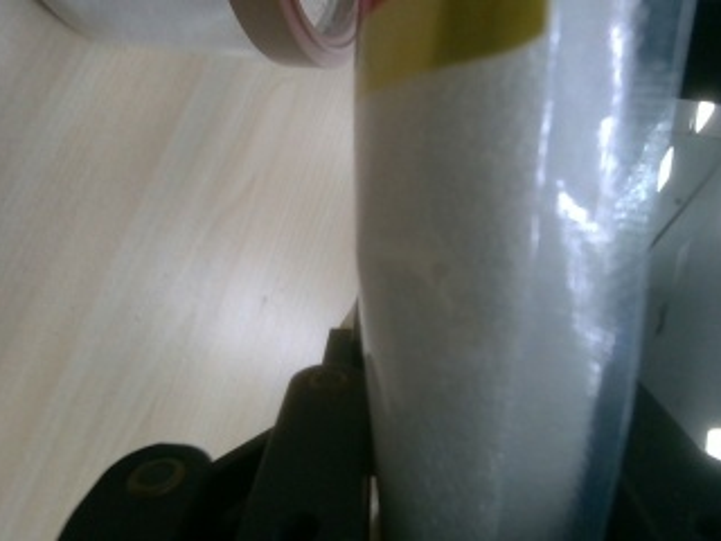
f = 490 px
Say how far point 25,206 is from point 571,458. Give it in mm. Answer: 191
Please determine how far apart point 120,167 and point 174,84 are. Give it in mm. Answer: 48
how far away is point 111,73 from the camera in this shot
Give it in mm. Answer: 196
